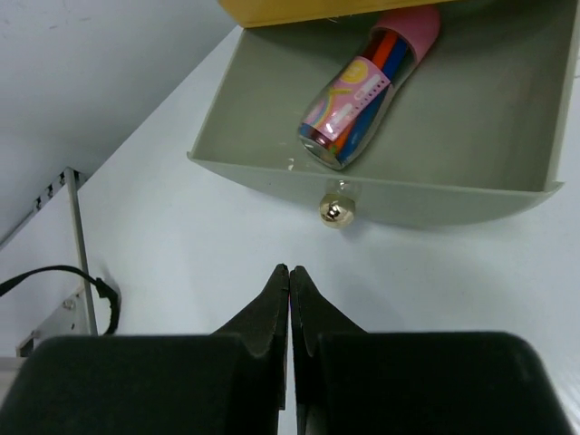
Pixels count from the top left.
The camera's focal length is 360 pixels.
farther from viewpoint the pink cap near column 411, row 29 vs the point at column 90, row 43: point at column 90, row 43
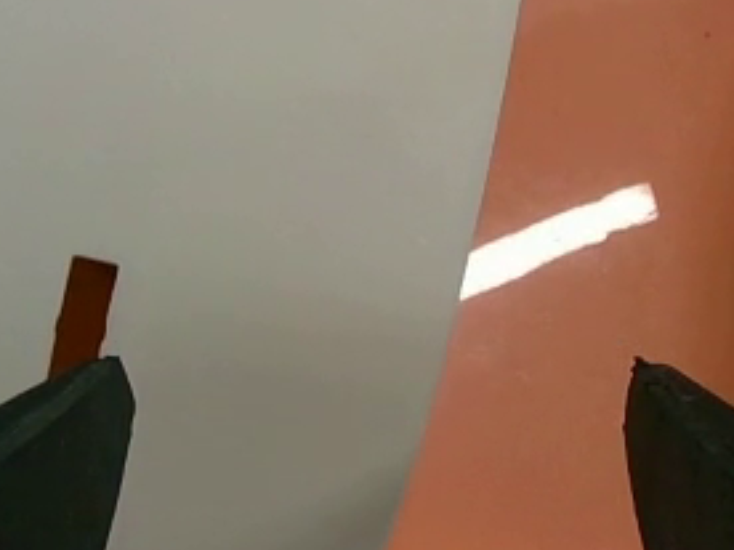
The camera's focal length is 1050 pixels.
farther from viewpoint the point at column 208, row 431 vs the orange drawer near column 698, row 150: orange drawer near column 698, row 150
